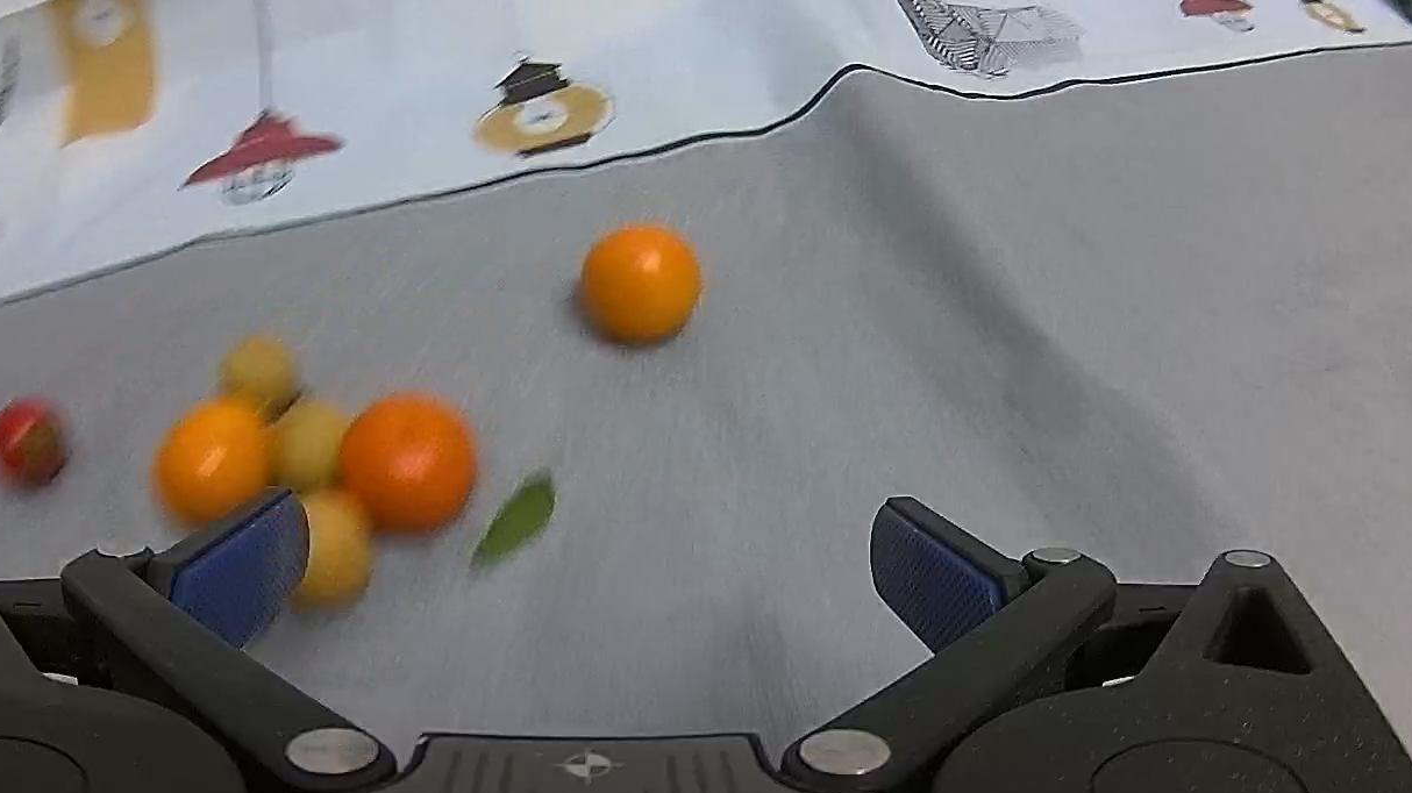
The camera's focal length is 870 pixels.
left or right: which way does the small glossy orange citrus fruit at pixel (408, 452) go to reach the red cherry tomato at pixel (27, 448)?

Left.

Is the small glossy orange citrus fruit at pixel (408, 452) narrower than 3 in or not? True or false?

True.

